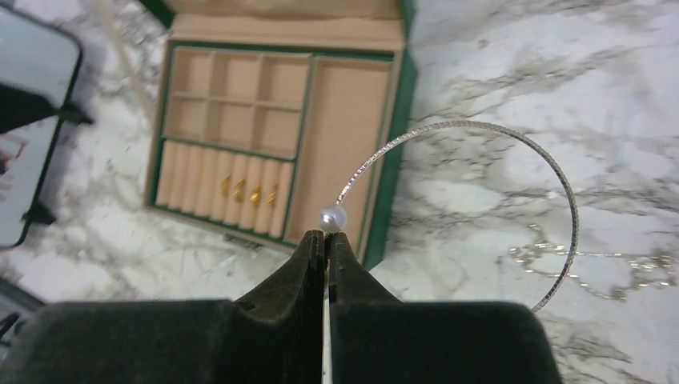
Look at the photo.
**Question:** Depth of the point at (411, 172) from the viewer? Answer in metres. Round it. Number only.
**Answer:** 0.30

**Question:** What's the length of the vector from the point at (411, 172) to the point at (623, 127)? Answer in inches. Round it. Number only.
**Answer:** 6

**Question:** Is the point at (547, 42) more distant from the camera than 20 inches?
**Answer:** no

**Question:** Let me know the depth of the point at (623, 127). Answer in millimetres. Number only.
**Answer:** 250

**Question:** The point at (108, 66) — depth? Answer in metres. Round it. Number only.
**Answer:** 0.43

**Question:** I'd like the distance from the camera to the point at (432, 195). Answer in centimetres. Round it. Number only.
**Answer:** 30

